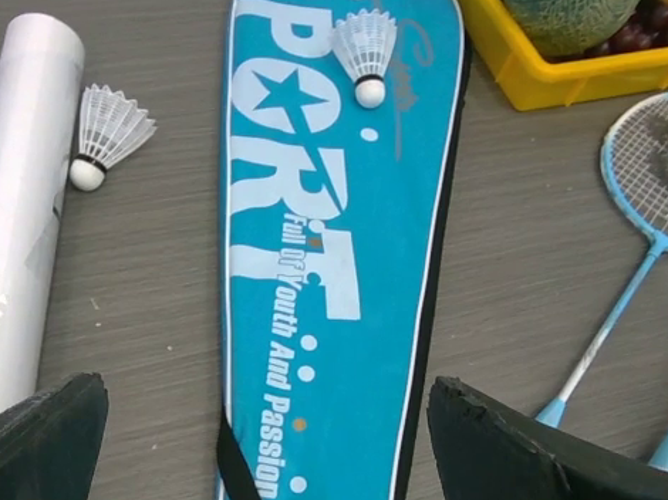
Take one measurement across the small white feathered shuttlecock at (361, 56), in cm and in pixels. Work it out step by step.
Actual size ≈ 5.0 cm
Endpoints: (335, 51), (388, 62)
Size in pixels = √((388 - 335)² + (62 - 51)²) = 54 px
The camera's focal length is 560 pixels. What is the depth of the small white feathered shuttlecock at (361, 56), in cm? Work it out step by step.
Depth = focal length · actual size / size in pixels = 560 · 5.0 / 54 = 51.9 cm
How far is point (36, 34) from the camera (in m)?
0.447
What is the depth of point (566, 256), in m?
0.483
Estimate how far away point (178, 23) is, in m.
0.565
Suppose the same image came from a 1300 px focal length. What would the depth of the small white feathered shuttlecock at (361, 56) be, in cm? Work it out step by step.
Depth = focal length · actual size / size in pixels = 1300 · 5.0 / 54 = 120.4 cm
